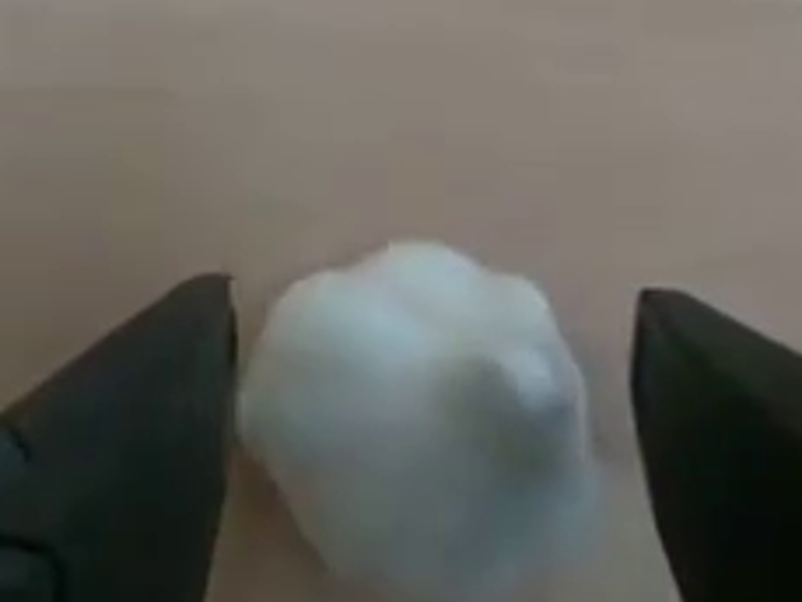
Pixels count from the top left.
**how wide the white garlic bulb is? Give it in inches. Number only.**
1.4

